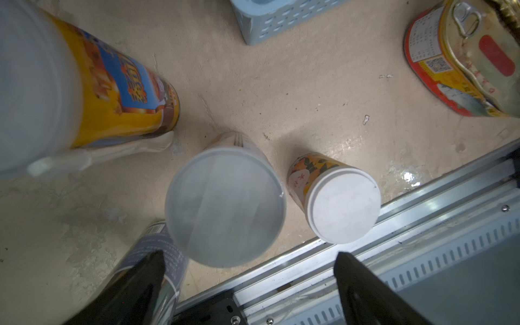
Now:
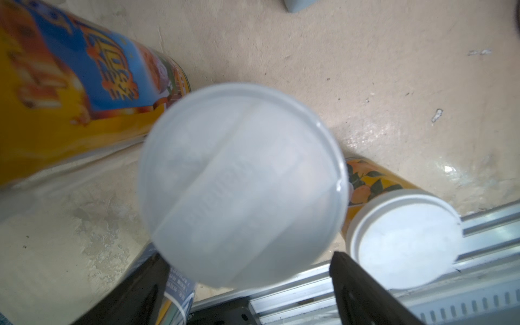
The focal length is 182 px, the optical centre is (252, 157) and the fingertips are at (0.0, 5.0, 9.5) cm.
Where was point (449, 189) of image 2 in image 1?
[383, 175]
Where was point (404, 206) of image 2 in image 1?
[338, 176]
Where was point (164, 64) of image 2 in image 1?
[161, 81]
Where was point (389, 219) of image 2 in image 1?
[330, 187]
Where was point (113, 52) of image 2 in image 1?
[133, 70]
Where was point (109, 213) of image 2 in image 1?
[98, 216]
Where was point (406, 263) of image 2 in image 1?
[347, 220]
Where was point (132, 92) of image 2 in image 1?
[143, 98]
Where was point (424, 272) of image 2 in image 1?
[360, 227]
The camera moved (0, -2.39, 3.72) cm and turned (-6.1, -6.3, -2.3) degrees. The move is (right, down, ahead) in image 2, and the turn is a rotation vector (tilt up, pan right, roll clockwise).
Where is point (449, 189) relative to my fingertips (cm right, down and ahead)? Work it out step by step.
In image 1: (383, 175)
Lens distortion: small
Corrected for the turn = (383, 175) rotated by (6.1, 6.3, 2.3) degrees = (415, 162)
Disparity in x = 415 - 449 = -34 px
Pixels from centre = 415 - 252 = 163 px
Depth = (focal length × move right - pixels from centre × move ahead) / disparity = (182 × 0 - 163 × 3.72) / (-34) = (0 - 606.36) / (-34) = -606.36 / (-34) = 17.8 cm
Right of the camera ≈ 19.4 cm
Down from the camera ≈ 2.9 cm
Offset = (right, down, depth) - fingertips = (19.4, 2.9, 17.8) - (0.0, 5.0, 9.5) = (19.4, -2.1, 8.3) cm
Would the fingertips close on that exact spot? no
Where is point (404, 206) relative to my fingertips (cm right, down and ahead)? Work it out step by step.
In image 1: (338, 176)
Lens distortion: small
Corrected for the turn = (338, 176) rotated by (6.1, 6.3, 2.3) degrees = (363, 161)
Disparity in y = 161 - 206 = -45 px
Pixels from centre = 161 - 157 = 4 px
Depth = (focal length × move down - pixels from centre × move ahead) / disparity = (182 × (-2.39) - 4 × 3.72) / (-45) = (-434.98 - 14.88) / (-45) = -449.86 / (-45) = 10.0 cm
Right of the camera ≈ 8.4 cm
Down from the camera ≈ 2.5 cm
Offset = (right, down, depth) - fingertips = (8.4, 2.5, 10.0) - (0.0, 5.0, 9.5) = (8.4, -2.5, 0.5) cm
Would the fingertips close on that exact spot? no
